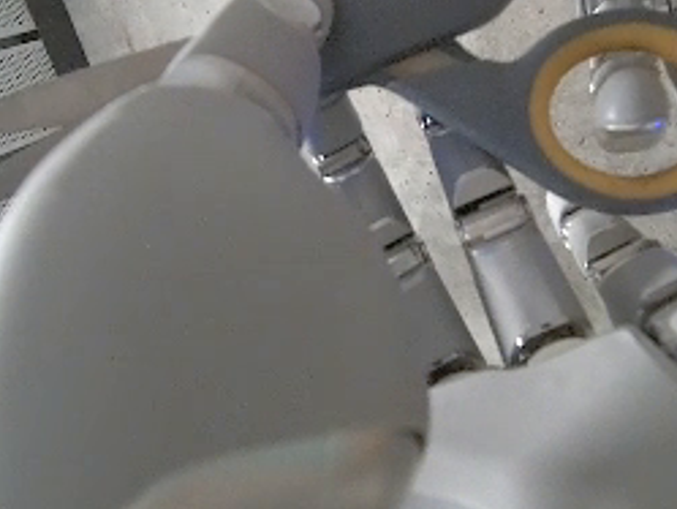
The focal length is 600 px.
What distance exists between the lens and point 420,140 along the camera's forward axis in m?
0.970

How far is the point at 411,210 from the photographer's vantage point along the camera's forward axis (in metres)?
1.044

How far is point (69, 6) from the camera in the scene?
133.0 centimetres

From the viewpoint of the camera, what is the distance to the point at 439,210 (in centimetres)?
101.2

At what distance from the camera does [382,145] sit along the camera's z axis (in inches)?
40.17

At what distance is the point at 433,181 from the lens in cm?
99.2
